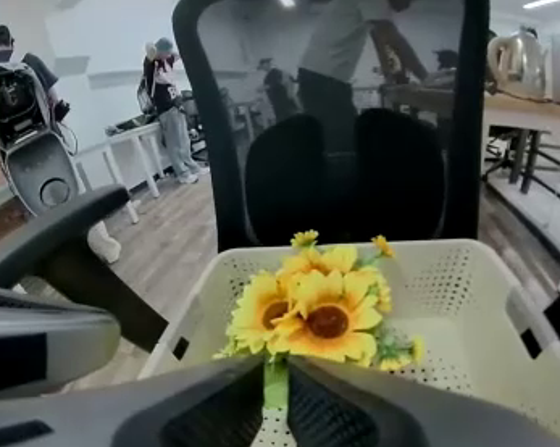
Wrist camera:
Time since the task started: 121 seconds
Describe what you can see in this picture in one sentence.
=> A gripper holds a bunch of yellow flowers over a pale plastic basket in front of a black mesh-backed chair, with people and tables in the room behind.
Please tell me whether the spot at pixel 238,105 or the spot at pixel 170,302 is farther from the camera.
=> spot at pixel 170,302
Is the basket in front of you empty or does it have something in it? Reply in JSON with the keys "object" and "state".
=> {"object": "basket", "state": "has something in it"}
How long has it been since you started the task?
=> 121 seconds
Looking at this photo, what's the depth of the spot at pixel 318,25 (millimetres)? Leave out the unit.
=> 323
